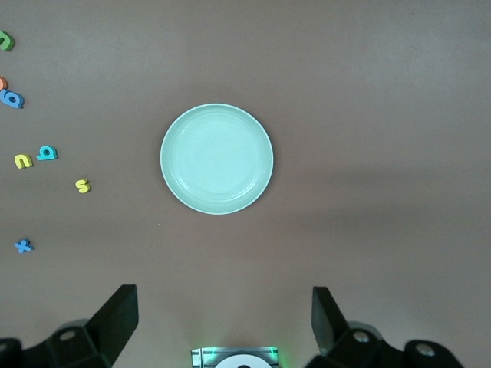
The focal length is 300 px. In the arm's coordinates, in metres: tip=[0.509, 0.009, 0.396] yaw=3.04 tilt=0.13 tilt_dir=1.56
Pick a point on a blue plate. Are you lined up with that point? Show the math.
Blue plate: at (217, 149)
Going straight down, the gripper lands at: (236, 165)
Gap right in the image ~ -0.033 m
Gap up in the image ~ 0.030 m
Image right, in the arm's axes = (cos(yaw), sin(yaw)) = (cos(3.04), sin(3.04)) = (-0.995, 0.101)
Image up, in the arm's axes = (-sin(yaw), cos(yaw)) = (-0.101, -0.995)
Move = gap right * image right + gap up * image up = -0.033 * (-0.995, 0.101) + 0.030 * (-0.101, -0.995) = (0.030, -0.033) m
Target = tip + move = (0.509, 0.009) + (0.030, -0.033) = (0.539, -0.024) m
Distance to move = sqrt(0.030**2 + (-0.033)**2) = 0.045 m
Lined up (within 0.02 m)? 0.045 >= 0.02, so no
